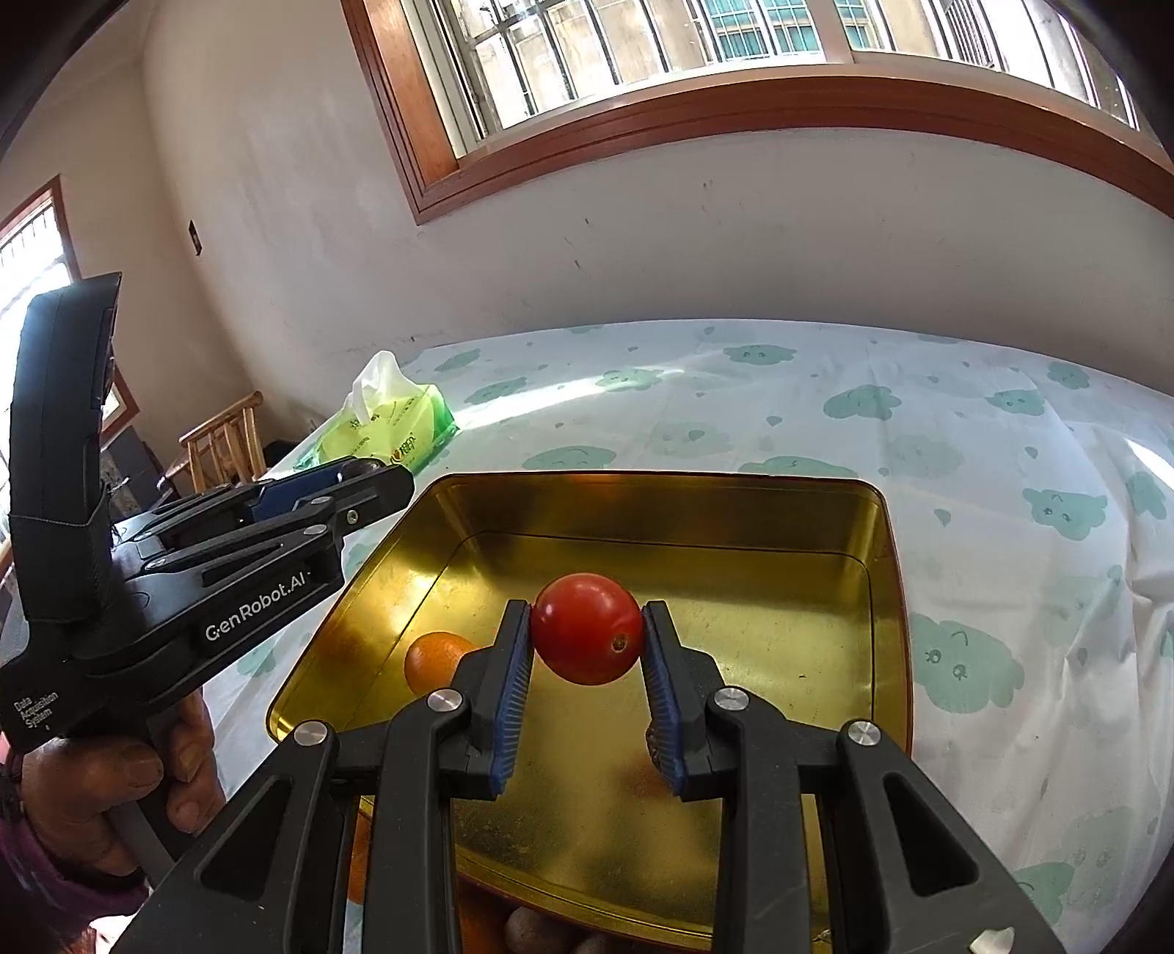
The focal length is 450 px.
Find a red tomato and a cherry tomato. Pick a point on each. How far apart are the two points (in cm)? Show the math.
Red tomato: pixel (585, 621), depth ≈ 10.4 cm
Cherry tomato: pixel (430, 660), depth ≈ 17.7 cm
Gap across the image ≈ 7.8 cm
Depth gap = 17.7 - 10.4 = 7.3 cm
Distance = √(gap across the image² + depth gap²) = √(7.8² + 7.3²) = 10.7 cm
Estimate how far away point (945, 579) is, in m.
0.163
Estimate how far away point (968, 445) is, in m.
0.219
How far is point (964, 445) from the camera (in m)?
0.221
